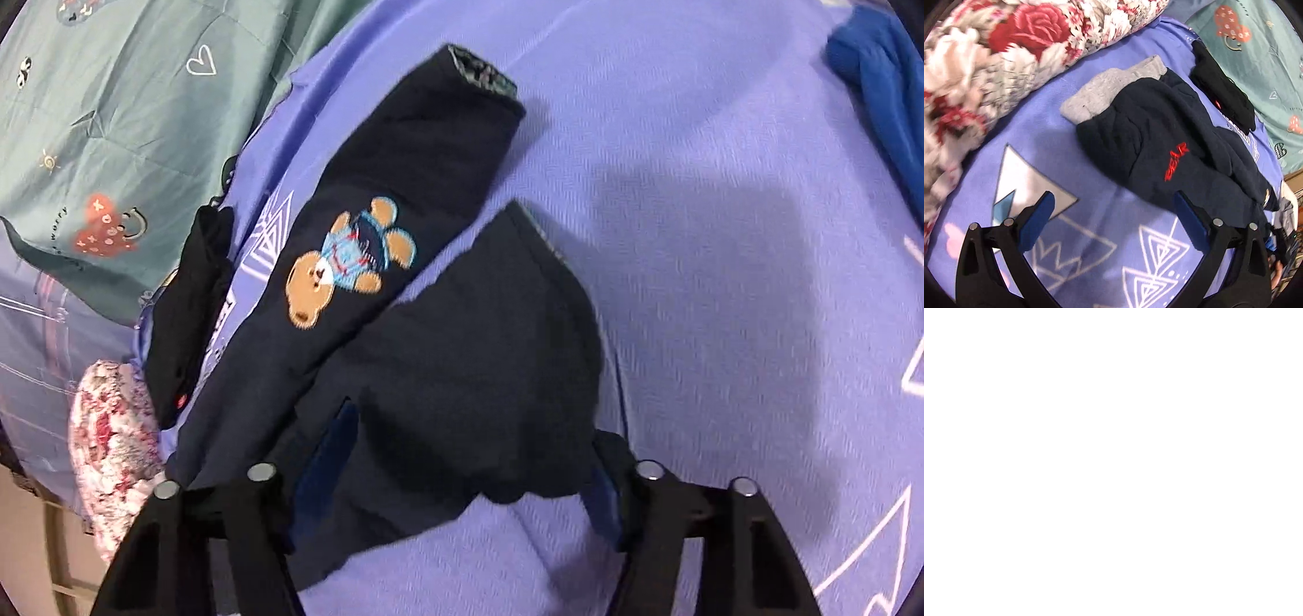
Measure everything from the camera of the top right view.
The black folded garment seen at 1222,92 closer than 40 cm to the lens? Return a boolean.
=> True
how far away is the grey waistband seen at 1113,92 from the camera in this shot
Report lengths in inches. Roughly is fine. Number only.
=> 6
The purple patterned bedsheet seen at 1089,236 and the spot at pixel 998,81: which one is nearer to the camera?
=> spot at pixel 998,81
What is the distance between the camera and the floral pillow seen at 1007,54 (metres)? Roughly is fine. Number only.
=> 0.07
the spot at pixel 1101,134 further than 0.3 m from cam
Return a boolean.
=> False
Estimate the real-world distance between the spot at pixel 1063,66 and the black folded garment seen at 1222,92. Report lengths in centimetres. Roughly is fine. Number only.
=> 34
